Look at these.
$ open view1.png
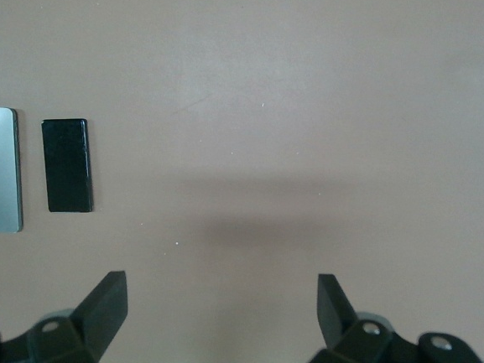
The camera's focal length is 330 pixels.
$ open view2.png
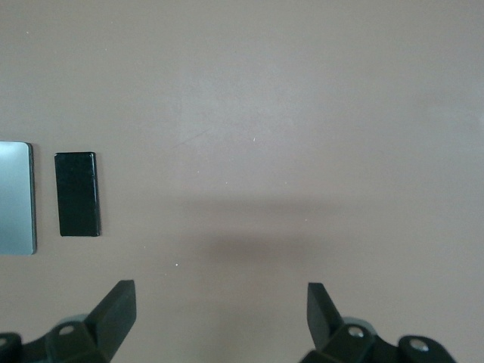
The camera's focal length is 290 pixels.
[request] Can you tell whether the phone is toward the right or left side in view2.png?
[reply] Left.
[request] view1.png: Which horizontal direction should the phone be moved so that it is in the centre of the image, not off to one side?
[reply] Right.
